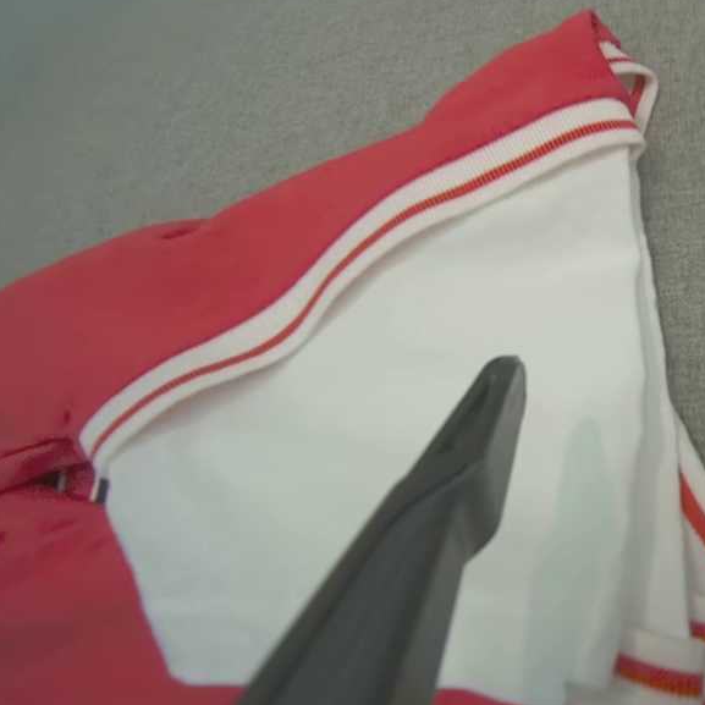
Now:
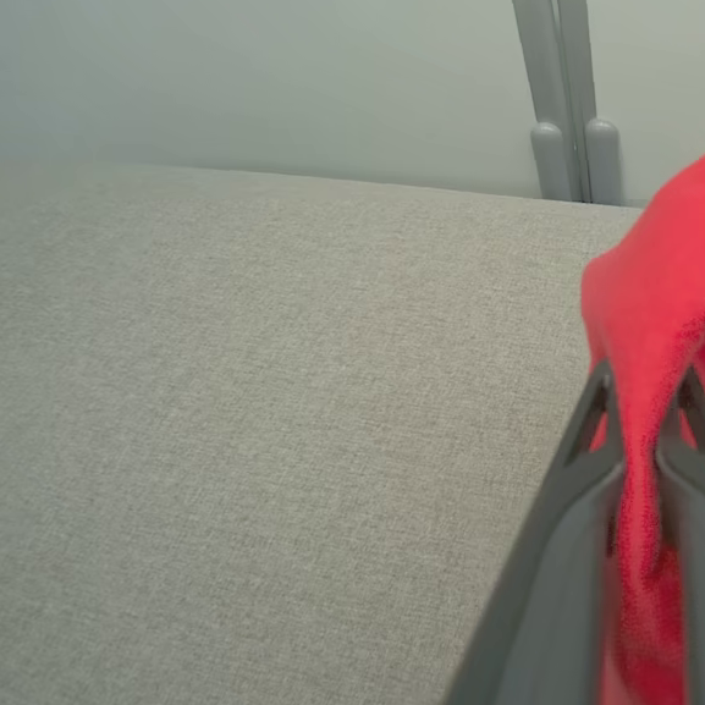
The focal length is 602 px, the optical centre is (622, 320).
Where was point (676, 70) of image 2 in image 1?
out of view
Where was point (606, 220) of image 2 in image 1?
out of view
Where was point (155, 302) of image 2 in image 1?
[153, 54]
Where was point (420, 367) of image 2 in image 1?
out of view
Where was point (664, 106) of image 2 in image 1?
out of view
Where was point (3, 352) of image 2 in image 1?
[14, 162]
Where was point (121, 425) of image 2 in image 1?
[131, 159]
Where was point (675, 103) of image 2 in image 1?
out of view
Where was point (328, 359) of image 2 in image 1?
out of view
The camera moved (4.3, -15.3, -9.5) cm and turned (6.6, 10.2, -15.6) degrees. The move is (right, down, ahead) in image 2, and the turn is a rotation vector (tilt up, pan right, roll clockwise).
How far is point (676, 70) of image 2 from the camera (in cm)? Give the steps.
In image 1: out of view, so can't triangulate
Depth ≈ 57.9 cm
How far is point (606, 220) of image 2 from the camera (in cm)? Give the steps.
In image 1: out of view, so can't triangulate
Depth ≈ 39.9 cm
